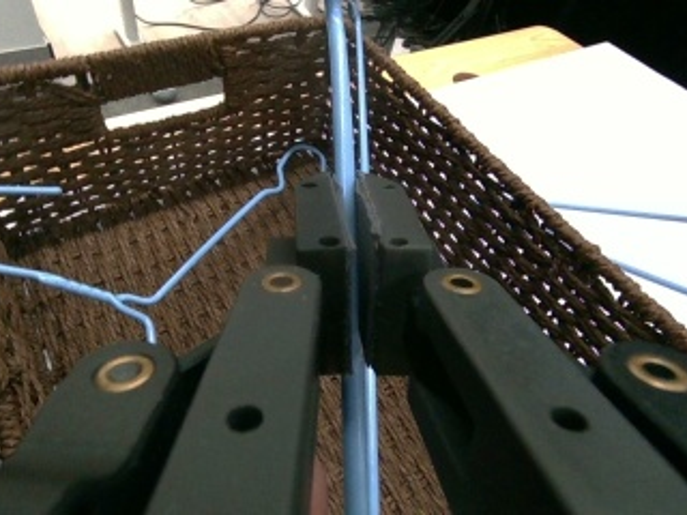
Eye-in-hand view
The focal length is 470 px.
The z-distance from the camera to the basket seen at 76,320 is 27cm.
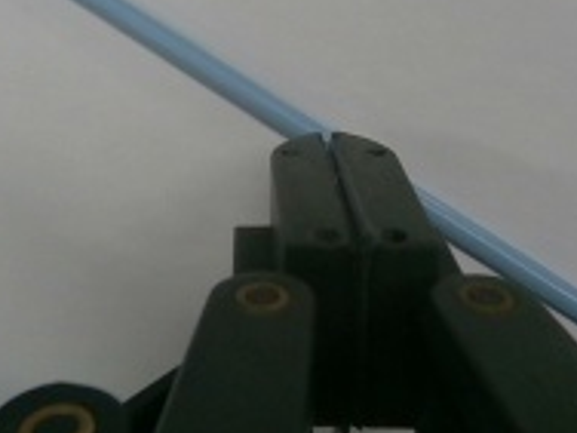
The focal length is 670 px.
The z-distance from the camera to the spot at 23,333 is 12cm.
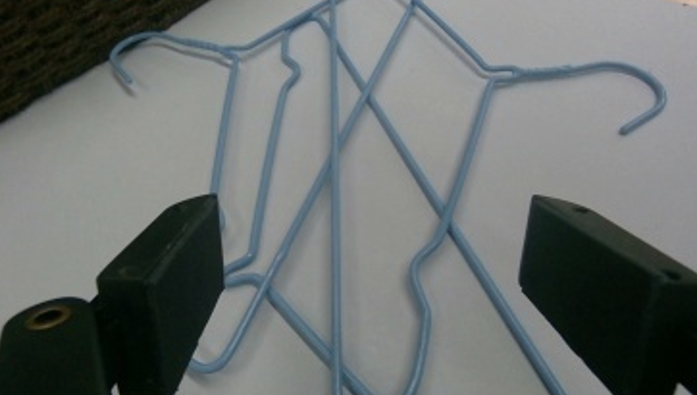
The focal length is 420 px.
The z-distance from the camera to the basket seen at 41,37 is 27cm.
